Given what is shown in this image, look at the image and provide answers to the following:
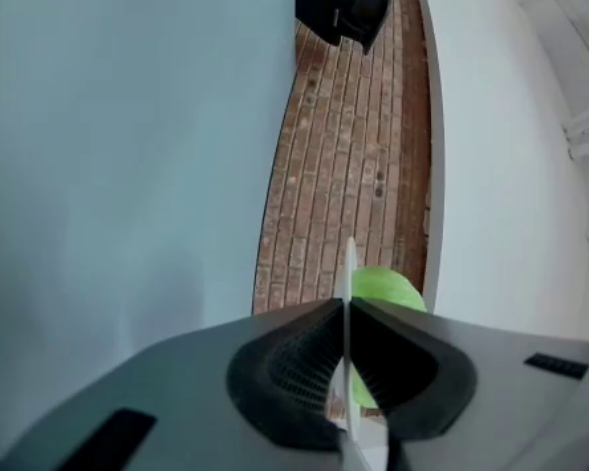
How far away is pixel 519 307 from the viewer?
0.578 metres

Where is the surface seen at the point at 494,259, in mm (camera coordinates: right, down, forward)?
(811, 138, 579)

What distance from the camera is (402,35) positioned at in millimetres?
690

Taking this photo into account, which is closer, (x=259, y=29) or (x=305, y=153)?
(x=259, y=29)

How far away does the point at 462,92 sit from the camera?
55.7 centimetres

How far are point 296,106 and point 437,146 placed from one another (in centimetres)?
62.3

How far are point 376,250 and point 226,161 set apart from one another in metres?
0.618

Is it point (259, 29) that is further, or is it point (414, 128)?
point (414, 128)

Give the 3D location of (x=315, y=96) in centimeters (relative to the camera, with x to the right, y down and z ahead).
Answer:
(6.3, -59.2, 72.8)

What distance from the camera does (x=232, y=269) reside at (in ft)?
1.692

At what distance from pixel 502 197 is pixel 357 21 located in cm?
94.3

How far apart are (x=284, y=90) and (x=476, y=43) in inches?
49.57

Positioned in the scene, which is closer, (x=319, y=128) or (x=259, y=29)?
(x=259, y=29)

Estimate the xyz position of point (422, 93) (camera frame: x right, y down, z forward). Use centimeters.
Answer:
(61.3, -70.9, 70.1)

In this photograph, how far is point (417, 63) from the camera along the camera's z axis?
2.277 ft

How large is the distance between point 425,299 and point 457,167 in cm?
54.4

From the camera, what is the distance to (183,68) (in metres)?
0.172

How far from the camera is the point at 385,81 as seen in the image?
71.2cm

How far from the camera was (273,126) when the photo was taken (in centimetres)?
64.1

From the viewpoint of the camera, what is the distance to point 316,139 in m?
0.735

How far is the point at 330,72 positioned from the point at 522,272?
1343mm
